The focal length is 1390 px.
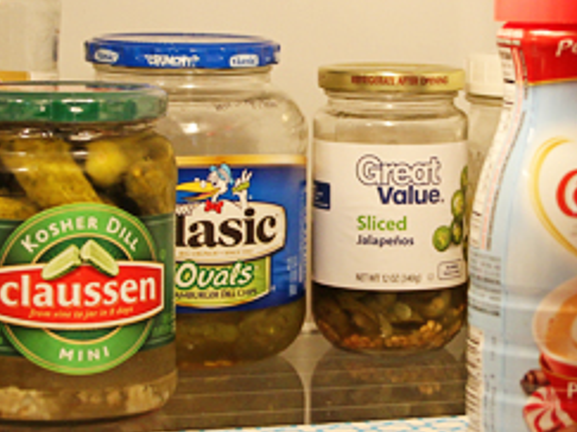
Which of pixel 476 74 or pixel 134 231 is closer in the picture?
pixel 134 231

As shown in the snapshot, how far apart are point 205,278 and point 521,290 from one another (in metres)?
0.26

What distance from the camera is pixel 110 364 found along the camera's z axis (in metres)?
0.72

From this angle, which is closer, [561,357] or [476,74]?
[561,357]

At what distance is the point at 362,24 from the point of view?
114 cm

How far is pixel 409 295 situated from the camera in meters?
0.89

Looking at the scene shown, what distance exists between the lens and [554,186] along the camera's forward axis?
0.62 meters

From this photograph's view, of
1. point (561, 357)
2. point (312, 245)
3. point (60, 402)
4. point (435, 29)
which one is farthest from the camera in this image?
point (435, 29)

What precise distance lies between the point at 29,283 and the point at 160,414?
5.6 inches

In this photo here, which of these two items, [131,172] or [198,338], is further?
[198,338]

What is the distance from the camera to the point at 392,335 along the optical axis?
2.93 ft

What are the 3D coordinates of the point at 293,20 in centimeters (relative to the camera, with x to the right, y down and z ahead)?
(0, -16, 112)

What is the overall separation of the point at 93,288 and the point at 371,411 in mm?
204

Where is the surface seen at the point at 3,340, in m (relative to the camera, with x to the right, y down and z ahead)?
(-0.14, 0.06, 0.71)

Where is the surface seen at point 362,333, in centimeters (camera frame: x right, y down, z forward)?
(5, 8, 90)

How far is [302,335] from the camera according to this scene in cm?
103

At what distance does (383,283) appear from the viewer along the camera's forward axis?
2.86ft

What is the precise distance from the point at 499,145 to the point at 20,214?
0.79ft

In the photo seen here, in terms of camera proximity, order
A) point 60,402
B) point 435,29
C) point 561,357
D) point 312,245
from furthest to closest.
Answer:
point 435,29, point 312,245, point 60,402, point 561,357

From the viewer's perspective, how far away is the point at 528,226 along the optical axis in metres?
0.62

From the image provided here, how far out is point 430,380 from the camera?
0.88 m

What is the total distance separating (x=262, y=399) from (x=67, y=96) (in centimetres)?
24

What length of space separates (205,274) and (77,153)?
0.15 metres
